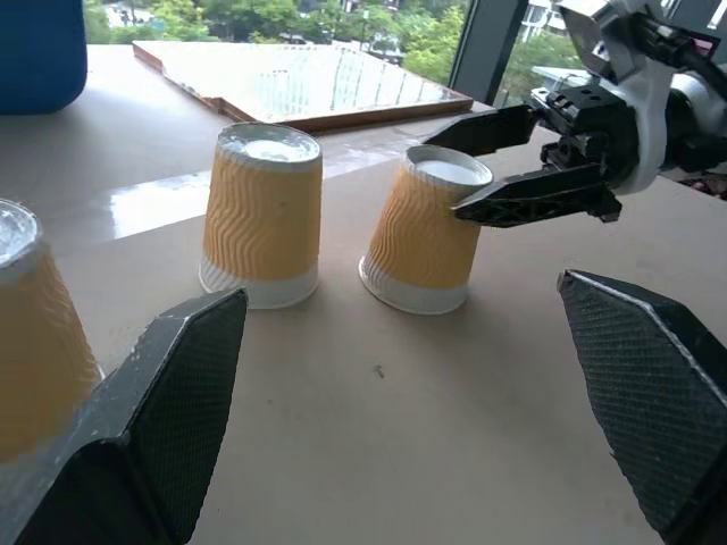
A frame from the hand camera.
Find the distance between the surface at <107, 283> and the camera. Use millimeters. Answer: 245 mm
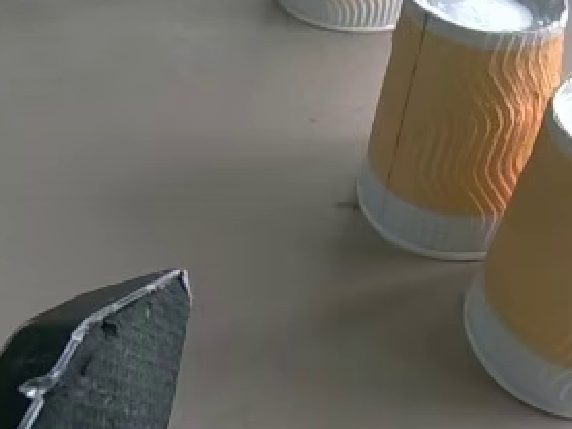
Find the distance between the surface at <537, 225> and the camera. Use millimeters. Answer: 219 mm
